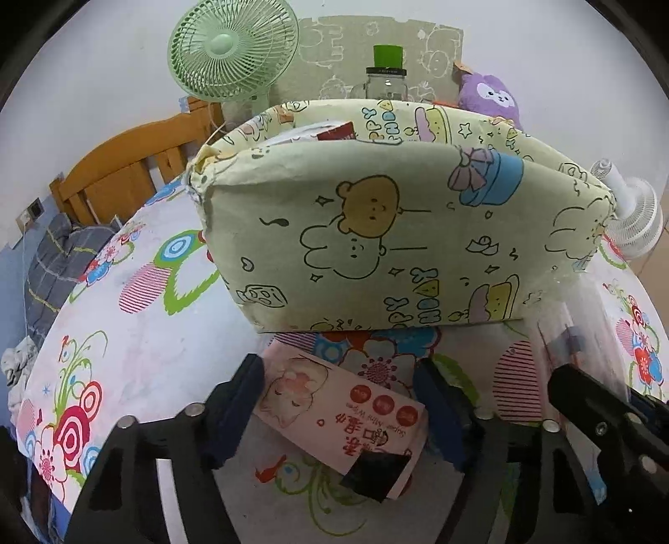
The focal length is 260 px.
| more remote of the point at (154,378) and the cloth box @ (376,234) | the point at (154,378) |
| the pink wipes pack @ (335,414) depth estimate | 10.6 cm |
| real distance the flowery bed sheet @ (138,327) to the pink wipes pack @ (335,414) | 15.2 cm |
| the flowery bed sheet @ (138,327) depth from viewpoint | 14.5 cm |
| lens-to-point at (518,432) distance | 5.9 cm |
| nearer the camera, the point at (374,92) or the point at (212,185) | the point at (212,185) |
